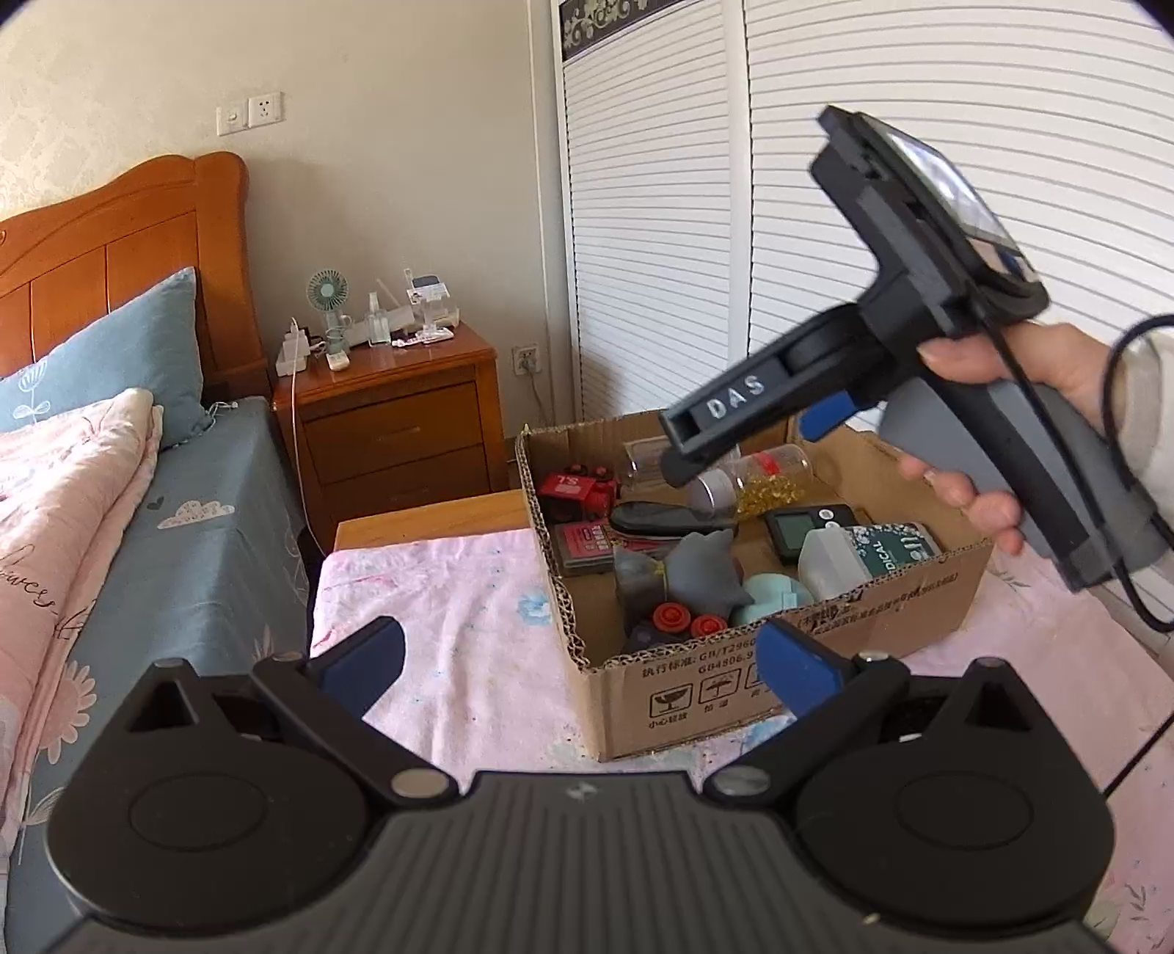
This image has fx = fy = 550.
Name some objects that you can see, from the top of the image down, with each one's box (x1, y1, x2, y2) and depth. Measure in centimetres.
black digital device: [661, 106, 1167, 590], 11.3 cm
green desk fan: [307, 269, 349, 370], 108.5 cm
wooden nightstand: [273, 324, 508, 547], 108.7 cm
cardboard box: [517, 412, 991, 760], 22.5 cm
clear plastic bottle: [621, 435, 740, 491], 39.8 cm
clear plastic bottle: [688, 444, 812, 520], 37.3 cm
red box: [537, 473, 597, 522], 38.9 cm
black digital device: [762, 504, 857, 564], 35.9 cm
white bottle green label: [846, 523, 938, 578], 28.4 cm
black digital device: [46, 619, 1113, 954], 4.7 cm

